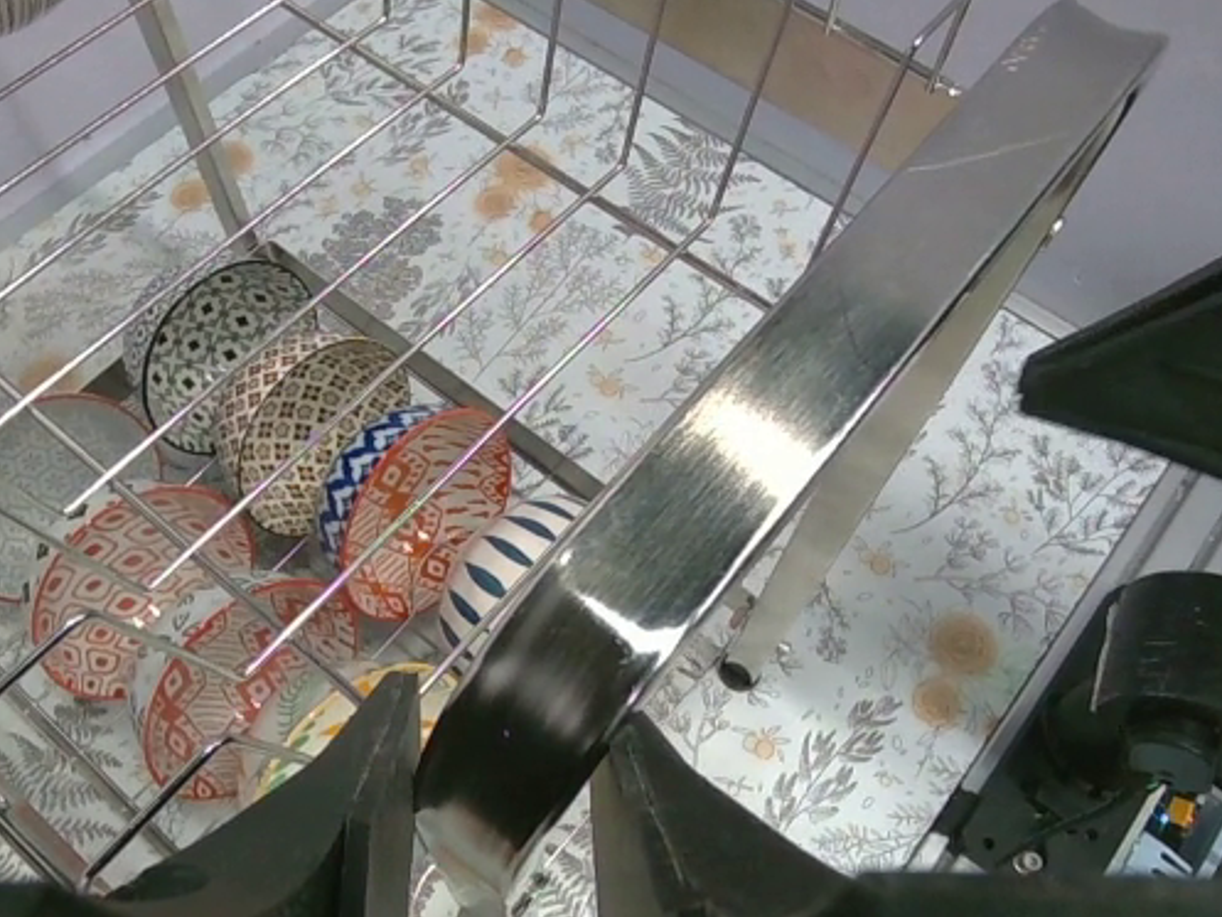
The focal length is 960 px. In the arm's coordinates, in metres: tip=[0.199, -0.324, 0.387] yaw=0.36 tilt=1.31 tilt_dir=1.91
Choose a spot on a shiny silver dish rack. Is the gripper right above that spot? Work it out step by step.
Shiny silver dish rack: at (982, 259)
Where the gripper would land: (508, 701)
Offset right in the picture ≈ 0.064 m
Offset up in the picture ≈ 0.050 m
Picture right, in the arm's axes = (cos(yaw), sin(yaw)) = (cos(0.36), sin(0.36)) = (0.936, 0.352)
Picture up, in the arm's axes = (-sin(yaw), cos(yaw)) = (-0.352, 0.936)
Move = offset right * picture right + offset up * picture up = 0.064 * (0.936, 0.352) + 0.050 * (-0.352, 0.936) = (0.042, 0.069) m
New position = tip + move = (0.199, -0.324) + (0.042, 0.069) = (0.241, -0.255) m
Distance to move = sqrt(0.042^2 + 0.069^2) = 0.081 m
Lined up (within 0.02 m)? 0.081 >= 0.02, so no
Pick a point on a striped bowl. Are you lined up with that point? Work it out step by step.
Striped bowl: at (522, 532)
Where the gripper would land: (508, 701)
Offset right in the picture ≈ 0.013 m
Offset up in the picture ≈ 0.154 m
Picture right, in the arm's axes = (cos(yaw), sin(yaw)) = (cos(0.36), sin(0.36)) = (0.936, 0.352)
Picture up, in the arm's axes = (-sin(yaw), cos(yaw)) = (-0.352, 0.936)
Move = offset right * picture right + offset up * picture up = 0.013 * (0.936, 0.352) + 0.154 * (-0.352, 0.936) = (-0.042, 0.149) m
New position = tip + move = (0.199, -0.324) + (-0.042, 0.149) = (0.157, -0.175) m
Distance to move = sqrt((-0.042)^2 + 0.149^2) = 0.155 m
Lined up (within 0.02 m)? 0.155 >= 0.02, so no
